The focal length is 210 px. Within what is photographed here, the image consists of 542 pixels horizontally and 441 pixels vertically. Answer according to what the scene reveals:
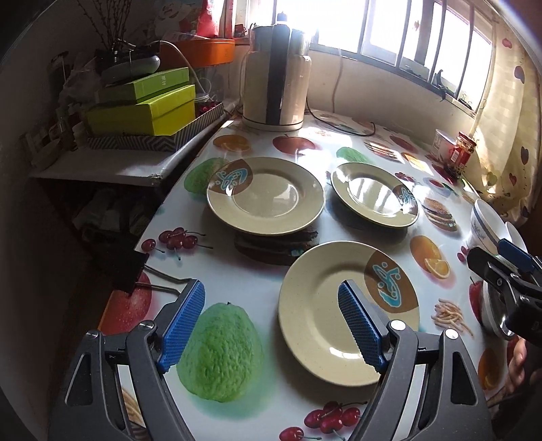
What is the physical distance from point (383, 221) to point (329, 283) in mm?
114

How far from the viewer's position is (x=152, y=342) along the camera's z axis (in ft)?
0.206

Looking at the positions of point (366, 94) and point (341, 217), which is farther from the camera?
point (366, 94)

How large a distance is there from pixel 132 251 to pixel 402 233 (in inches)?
13.67

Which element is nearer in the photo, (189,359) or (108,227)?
(189,359)

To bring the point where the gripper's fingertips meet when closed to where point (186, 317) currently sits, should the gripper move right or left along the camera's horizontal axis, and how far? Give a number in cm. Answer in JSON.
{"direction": "left", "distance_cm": 3.9}

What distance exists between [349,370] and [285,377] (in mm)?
54

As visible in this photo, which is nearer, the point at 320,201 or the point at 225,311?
the point at 225,311

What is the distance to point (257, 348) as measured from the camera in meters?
0.154

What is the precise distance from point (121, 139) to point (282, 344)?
0.480m

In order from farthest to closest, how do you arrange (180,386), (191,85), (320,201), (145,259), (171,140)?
(191,85)
(171,140)
(320,201)
(145,259)
(180,386)

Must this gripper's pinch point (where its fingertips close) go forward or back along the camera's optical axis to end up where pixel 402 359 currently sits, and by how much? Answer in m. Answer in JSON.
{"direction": "back", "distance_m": 0.081}

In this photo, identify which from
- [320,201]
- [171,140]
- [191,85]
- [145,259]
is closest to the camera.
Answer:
[145,259]

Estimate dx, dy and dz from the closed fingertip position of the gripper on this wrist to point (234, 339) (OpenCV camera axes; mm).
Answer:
(-29, 60, 28)

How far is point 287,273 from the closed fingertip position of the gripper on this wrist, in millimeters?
60

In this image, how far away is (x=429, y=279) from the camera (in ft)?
0.666

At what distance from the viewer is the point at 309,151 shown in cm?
36.7

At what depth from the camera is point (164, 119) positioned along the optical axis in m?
0.333

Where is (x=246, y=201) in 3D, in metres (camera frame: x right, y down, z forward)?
(-0.029, -0.033, 0.255)

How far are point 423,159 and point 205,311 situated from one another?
0.626 metres

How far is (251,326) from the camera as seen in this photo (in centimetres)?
16.7

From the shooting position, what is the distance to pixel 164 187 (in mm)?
337

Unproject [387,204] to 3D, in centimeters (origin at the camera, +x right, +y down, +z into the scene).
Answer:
(17.5, -3.5, 27.5)

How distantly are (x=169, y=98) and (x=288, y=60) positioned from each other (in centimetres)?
23.9

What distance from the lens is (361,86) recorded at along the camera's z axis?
51.8 centimetres

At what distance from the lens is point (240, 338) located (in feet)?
0.522

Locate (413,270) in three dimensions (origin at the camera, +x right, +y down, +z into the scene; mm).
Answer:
(180, 53, 212)
